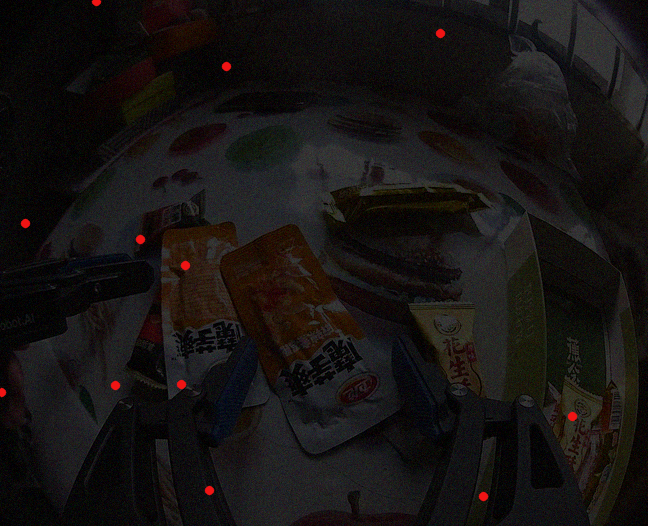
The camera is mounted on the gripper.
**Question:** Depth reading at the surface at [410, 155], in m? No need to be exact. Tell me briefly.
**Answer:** Around 0.23 m.

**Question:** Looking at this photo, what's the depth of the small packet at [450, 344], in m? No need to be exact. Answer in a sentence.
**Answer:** That's 0.10 m.

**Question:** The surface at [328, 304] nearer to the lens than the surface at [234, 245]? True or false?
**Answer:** True

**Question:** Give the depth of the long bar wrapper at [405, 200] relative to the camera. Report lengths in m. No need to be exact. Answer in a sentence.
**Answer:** Its depth is about 0.16 m.

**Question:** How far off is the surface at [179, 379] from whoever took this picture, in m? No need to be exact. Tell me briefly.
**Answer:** Roughly 0.10 m from the viewpoint.

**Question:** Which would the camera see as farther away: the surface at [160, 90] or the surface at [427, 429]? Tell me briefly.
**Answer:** The surface at [160, 90].

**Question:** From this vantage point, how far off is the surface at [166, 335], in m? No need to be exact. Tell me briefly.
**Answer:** 0.11 m, roughly.

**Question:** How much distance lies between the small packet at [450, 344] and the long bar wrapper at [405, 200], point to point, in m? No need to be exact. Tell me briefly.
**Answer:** 0.10 m

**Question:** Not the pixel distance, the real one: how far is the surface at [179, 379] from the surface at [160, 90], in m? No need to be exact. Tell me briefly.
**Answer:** roughly 0.56 m

